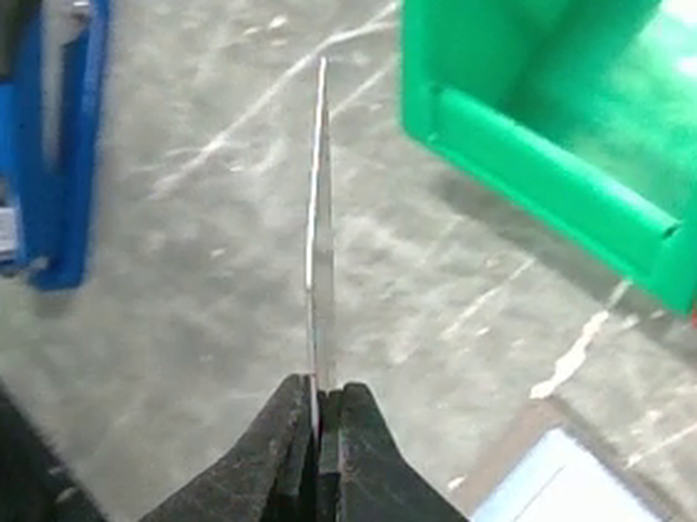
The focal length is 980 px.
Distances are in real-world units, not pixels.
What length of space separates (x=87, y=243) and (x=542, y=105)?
21.9cm

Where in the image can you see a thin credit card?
(317,216)

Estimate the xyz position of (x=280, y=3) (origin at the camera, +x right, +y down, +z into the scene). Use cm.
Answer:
(-2.9, -11.1, 42.3)

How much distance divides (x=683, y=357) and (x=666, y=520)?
0.169 ft

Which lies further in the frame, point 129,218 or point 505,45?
point 129,218

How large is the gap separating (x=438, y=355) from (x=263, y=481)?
25.5 centimetres

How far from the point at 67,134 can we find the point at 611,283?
0.265m

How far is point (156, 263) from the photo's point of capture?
0.426m

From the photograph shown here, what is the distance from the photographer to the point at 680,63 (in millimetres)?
329

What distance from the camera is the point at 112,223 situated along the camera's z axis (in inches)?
17.51

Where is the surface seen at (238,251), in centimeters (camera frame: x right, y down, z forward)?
(-4.6, -0.4, 40.6)

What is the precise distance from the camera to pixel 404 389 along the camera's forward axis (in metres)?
0.355

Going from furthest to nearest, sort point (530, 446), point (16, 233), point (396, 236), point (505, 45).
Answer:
point (16, 233) → point (396, 236) → point (505, 45) → point (530, 446)

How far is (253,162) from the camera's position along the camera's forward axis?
412 millimetres

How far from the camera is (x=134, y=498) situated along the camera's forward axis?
15.95 inches

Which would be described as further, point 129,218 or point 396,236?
point 129,218

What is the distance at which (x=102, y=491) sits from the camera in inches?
16.31

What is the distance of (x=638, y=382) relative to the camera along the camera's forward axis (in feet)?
1.029
